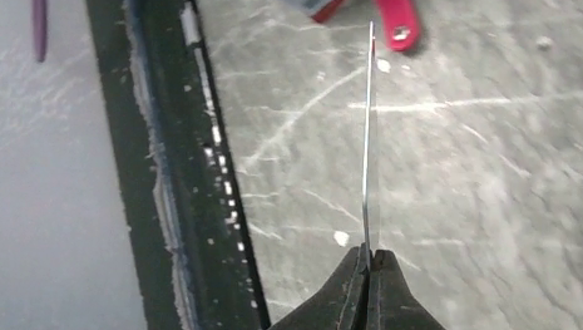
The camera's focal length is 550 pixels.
(1) Could you estimate how far the point at (119, 34) is from the camera, in cm? Just the number.
Solution: 49.0
(2) Distance of the point at (72, 236) from the lens, in cm? Just the number.
Solution: 52.0
(3) Can you tell how far the point at (386, 65) is from the camera, in cm? Just the number.
Solution: 32.1
(4) Q: distance between the point at (319, 70) and the point at (504, 296), in cm? Just the number.
Solution: 18.1
